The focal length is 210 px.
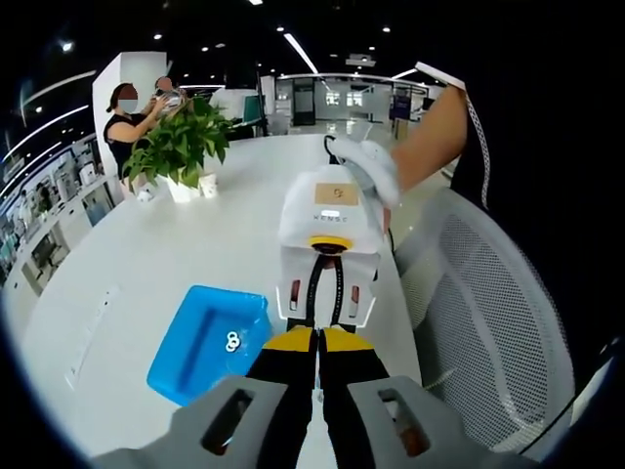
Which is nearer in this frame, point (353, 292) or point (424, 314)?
point (353, 292)

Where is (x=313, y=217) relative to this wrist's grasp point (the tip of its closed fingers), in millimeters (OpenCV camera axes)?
(-5, -69, 0)

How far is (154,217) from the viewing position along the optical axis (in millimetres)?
532

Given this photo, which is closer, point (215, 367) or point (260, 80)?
point (215, 367)

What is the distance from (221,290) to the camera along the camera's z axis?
0.249 m

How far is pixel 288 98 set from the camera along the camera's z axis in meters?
4.920

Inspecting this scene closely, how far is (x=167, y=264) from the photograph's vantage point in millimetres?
358

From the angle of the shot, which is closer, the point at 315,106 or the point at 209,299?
the point at 209,299

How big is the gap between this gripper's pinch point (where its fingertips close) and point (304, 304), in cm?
5.3

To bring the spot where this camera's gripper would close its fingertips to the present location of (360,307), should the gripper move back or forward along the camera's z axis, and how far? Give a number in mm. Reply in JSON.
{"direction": "forward", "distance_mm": 46}

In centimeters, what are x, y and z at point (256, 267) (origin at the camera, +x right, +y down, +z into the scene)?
(-10.9, 5.8, 36.0)

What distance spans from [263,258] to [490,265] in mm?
375

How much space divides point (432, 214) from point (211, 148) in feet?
1.940

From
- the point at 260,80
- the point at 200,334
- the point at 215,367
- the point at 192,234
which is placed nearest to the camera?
the point at 215,367

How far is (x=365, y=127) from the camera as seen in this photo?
1.053 m

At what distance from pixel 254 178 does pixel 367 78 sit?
587.2cm

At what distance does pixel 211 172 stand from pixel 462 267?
700mm

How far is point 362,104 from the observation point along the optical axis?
4889mm

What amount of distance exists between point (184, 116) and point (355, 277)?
0.665 m

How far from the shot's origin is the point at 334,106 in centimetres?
502.1

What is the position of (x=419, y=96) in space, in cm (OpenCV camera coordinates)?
(296.0, -399.1, 438.2)

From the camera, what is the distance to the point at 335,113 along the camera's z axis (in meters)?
5.115

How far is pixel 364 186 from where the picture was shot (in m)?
0.125

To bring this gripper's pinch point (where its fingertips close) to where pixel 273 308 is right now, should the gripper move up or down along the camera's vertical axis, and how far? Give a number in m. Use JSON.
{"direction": "down", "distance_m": 0.050}

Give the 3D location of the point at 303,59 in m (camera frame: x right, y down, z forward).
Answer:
(-0.337, -4.526, 3.860)

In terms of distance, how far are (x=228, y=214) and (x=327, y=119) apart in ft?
19.031

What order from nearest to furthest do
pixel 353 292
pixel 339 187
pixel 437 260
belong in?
pixel 339 187
pixel 353 292
pixel 437 260
